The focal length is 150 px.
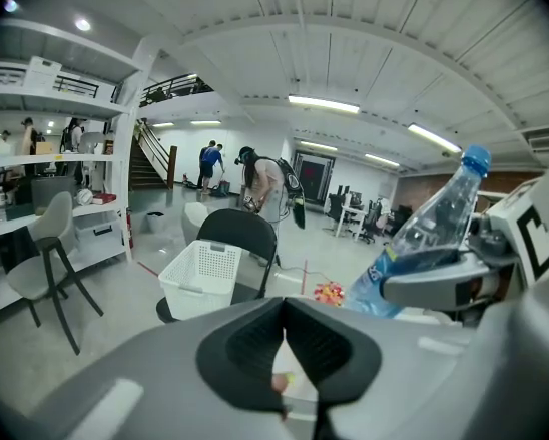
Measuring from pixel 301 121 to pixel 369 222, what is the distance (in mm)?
3360

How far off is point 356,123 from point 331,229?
9.450 feet

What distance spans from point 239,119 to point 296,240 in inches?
161.80

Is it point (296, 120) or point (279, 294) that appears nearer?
point (279, 294)

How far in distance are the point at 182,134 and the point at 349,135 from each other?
5.70m

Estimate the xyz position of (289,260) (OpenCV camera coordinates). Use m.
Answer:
(0.198, 0.552, 2.023)

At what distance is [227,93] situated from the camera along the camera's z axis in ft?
8.46

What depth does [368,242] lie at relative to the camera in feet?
11.45

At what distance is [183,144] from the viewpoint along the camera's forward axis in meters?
4.77

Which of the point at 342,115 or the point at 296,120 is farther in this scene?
the point at 296,120

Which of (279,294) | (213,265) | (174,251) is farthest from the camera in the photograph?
(174,251)

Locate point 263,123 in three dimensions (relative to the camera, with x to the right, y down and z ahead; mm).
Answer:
(-338, -2919, 4144)

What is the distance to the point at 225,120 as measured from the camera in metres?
4.32

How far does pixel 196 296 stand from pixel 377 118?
3.96 meters

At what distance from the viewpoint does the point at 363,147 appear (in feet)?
14.18

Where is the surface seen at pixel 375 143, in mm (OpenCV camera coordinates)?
(3111, -2404, 3877)

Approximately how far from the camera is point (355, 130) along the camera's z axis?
11.523ft

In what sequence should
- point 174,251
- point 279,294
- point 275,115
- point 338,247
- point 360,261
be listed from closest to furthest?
point 279,294 < point 174,251 < point 360,261 < point 338,247 < point 275,115

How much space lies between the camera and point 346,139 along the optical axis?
4363 millimetres

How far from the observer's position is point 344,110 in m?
2.57

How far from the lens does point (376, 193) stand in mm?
4925

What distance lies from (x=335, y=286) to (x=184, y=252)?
68.0 centimetres

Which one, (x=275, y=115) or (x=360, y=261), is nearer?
(x=360, y=261)
